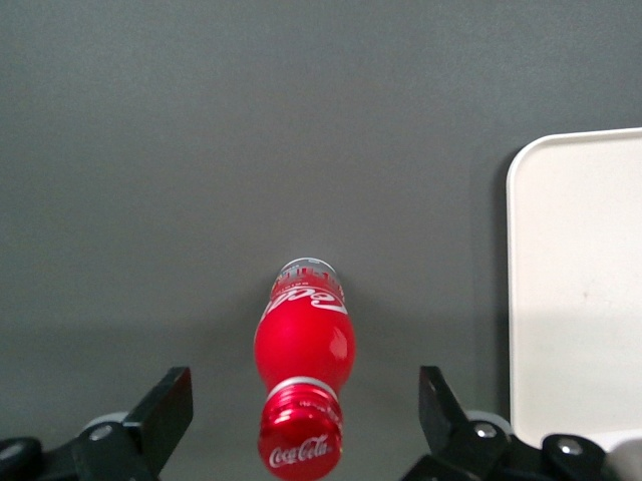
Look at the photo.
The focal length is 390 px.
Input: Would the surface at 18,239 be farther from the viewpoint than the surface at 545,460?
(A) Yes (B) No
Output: A
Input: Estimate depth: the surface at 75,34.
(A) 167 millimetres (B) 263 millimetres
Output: B
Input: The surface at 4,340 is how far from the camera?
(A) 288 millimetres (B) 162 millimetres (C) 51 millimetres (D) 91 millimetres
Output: A
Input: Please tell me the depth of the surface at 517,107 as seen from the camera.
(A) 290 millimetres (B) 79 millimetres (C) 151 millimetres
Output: A
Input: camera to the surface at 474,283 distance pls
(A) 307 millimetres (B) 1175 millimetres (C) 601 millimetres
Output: A
